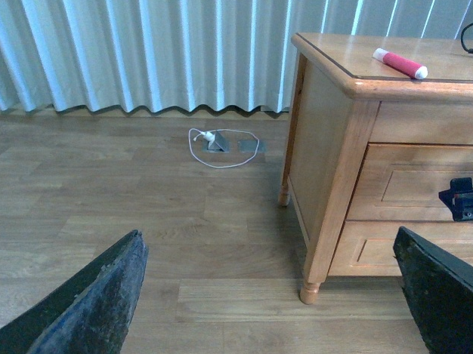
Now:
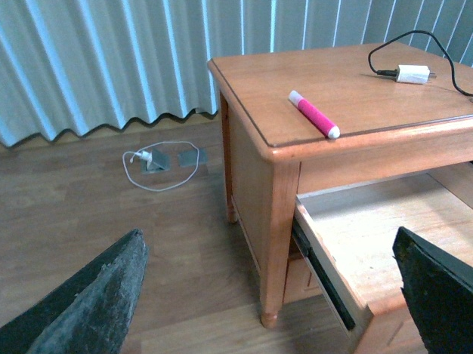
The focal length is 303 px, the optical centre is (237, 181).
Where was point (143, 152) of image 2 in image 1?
[208, 133]
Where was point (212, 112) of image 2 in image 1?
[277, 110]
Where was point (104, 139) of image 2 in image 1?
[173, 119]
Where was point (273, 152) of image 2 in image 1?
[357, 83]
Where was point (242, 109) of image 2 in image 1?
[327, 58]
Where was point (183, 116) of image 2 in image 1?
[249, 110]
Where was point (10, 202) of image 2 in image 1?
[86, 154]
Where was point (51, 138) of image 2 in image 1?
[128, 110]
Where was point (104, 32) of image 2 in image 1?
[194, 20]
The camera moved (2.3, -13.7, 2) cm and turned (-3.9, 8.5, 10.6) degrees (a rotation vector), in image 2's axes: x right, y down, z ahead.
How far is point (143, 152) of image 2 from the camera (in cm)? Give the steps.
Match in image 1: (208, 133)
Lens distortion: small
Without the rotation = (208, 133) rotated by (3.9, -8.5, -10.6) degrees = (150, 121)
Disparity in y = 121 − 152 = -31 px
Pixels from centre = 121 − 181 = -60 px
Depth = (focal length × move down − pixels from centre × move ahead) / disparity = (303 × (-13.7) − (-60) × 2) / (-31) = (-4151.1 − (-120)) / (-31) = -4031.1 / (-31) = 130.0 cm
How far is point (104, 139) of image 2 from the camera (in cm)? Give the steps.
Match in image 1: (173, 119)
Lens distortion: small
Without the rotation = (173, 119) rotated by (3.9, -8.5, -10.6) degrees = (110, 112)
Disparity in y = 112 − 139 = -27 px
Pixels from centre = 112 − 181 = -69 px
Depth = (focal length × move down − pixels from centre × move ahead) / disparity = (303 × (-13.7) − (-69) × 2) / (-27) = (-4151.1 − (-138)) / (-27) = -4013.1 / (-27) = 148.6 cm
